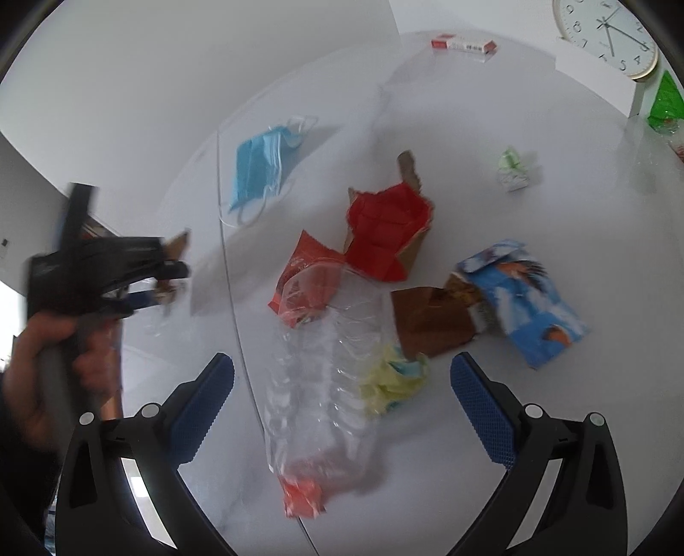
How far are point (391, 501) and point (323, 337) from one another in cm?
13.3

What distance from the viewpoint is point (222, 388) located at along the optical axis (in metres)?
0.096

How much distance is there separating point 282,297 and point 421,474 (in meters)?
0.164

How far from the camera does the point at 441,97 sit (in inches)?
11.18

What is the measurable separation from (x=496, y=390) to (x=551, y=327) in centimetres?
7.6

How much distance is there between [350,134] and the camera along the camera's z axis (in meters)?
0.299

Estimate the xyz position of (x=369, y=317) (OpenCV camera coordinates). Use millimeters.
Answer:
(21, 27, 192)

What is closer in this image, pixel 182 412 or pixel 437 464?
pixel 182 412

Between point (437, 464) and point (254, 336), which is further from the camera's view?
point (254, 336)

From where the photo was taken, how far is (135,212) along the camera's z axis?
2.557 ft

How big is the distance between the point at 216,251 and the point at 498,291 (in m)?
0.287

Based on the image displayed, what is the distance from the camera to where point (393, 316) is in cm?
17.8

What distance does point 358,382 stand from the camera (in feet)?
0.569

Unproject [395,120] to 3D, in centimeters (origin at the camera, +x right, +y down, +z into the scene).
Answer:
(6.9, -20.3, 28.6)

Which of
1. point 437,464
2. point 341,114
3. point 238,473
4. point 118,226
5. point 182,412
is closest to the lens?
point 182,412

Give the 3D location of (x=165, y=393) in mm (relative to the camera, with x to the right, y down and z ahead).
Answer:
(-197, 126, 227)

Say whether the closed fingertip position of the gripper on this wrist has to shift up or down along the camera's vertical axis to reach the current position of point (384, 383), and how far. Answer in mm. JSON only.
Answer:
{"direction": "down", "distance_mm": 25}

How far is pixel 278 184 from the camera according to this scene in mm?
295

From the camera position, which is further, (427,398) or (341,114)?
(341,114)

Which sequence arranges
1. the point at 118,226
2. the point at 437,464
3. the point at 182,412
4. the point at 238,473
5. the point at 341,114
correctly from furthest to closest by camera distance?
the point at 118,226, the point at 341,114, the point at 238,473, the point at 437,464, the point at 182,412

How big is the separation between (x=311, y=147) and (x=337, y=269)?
0.688 ft

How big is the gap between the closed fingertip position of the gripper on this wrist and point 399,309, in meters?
0.062

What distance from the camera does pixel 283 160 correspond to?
0.298m

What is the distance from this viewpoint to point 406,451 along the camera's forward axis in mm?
142

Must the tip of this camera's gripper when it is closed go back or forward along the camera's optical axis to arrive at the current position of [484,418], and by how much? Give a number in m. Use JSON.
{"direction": "back", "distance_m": 0.055}

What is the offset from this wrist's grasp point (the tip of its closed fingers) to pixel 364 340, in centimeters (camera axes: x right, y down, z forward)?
(1.6, 0.6, 5.6)

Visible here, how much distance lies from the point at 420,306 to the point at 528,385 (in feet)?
0.313
